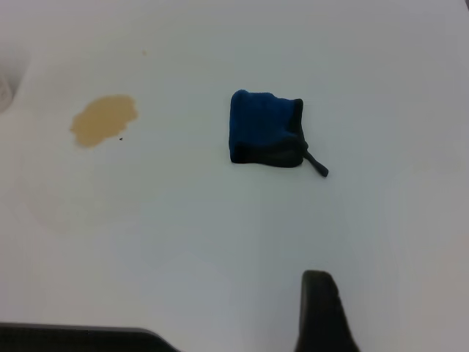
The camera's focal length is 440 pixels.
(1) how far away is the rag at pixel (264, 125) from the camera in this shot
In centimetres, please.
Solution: Depth: 58 cm.
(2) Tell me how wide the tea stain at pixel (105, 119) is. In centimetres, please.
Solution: I'd estimate 9 cm.
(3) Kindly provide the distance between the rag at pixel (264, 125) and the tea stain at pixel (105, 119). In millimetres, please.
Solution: Around 219 mm, point to point.
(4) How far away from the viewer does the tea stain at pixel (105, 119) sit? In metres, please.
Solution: That's 0.62 m.
